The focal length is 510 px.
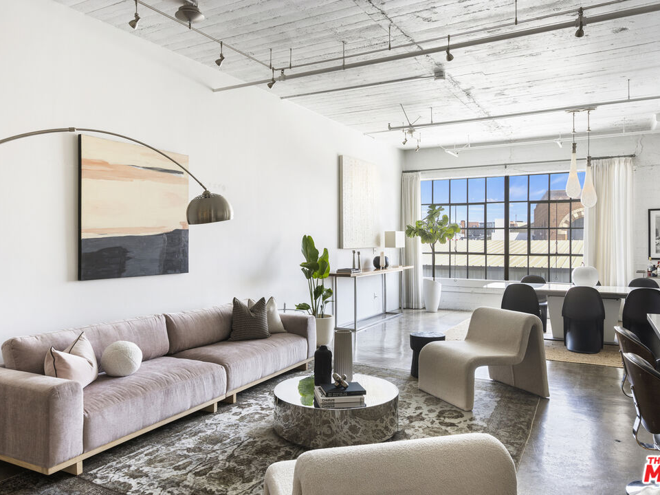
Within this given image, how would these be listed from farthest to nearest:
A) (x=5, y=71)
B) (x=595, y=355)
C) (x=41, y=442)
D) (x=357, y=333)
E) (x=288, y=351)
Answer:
(x=357, y=333) → (x=595, y=355) → (x=288, y=351) → (x=5, y=71) → (x=41, y=442)

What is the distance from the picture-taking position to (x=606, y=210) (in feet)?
28.3

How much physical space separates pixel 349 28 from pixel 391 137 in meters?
4.84

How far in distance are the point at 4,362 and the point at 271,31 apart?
3.26m

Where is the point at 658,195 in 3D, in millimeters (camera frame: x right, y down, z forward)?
(5349, -846, 8335)

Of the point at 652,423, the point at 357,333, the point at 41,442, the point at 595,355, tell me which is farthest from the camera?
the point at 357,333

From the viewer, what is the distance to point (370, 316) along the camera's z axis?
29.0ft

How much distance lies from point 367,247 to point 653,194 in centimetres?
474

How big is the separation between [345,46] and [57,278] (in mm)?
3198

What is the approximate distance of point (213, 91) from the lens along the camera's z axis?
5403 millimetres

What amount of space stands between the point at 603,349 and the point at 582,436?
3.29 meters

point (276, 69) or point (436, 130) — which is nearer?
point (276, 69)

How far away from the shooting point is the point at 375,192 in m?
9.03

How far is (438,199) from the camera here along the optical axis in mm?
11171

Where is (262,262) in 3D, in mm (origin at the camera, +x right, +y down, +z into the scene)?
(-817, 178, 6154)

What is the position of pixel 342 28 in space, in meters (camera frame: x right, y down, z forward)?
(0.11, -1.87, 4.36)

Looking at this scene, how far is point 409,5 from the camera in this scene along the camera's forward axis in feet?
12.8

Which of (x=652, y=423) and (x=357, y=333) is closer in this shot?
(x=652, y=423)

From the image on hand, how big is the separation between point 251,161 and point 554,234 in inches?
249

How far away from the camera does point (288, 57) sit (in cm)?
505

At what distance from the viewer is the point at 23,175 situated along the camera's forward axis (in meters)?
3.68

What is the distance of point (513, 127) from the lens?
828 cm

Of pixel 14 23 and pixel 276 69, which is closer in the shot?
pixel 14 23
